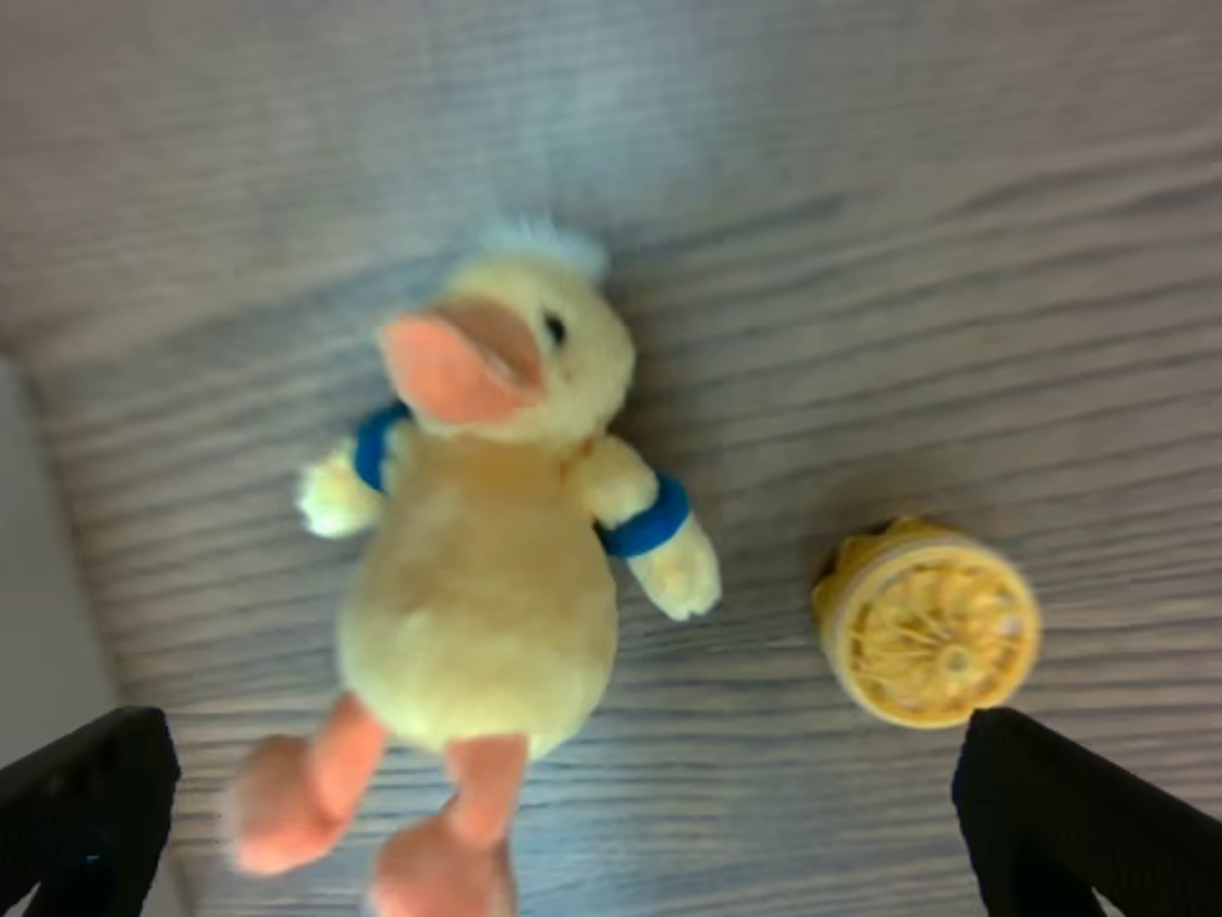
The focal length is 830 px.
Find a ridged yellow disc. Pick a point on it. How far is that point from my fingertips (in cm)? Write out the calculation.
Where the fingertips would meet: pixel (551, 758), depth ≈ 9.5 cm
Ridged yellow disc: pixel (925, 627), depth ≈ 20.5 cm
Forward = object depth − fingertip depth = 20.5 − 9.5 = 11.0 cm
Right of the fingertips ≈ 9.3 cm
Down from the fingertips ≈ 0.8 cm
Total distance = √(forward² + right² + down²) = √(11.0² + 9.3² + 0.8²) = 14.4 cm
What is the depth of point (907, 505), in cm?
22.3
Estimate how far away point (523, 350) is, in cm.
16.6
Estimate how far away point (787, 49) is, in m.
0.197
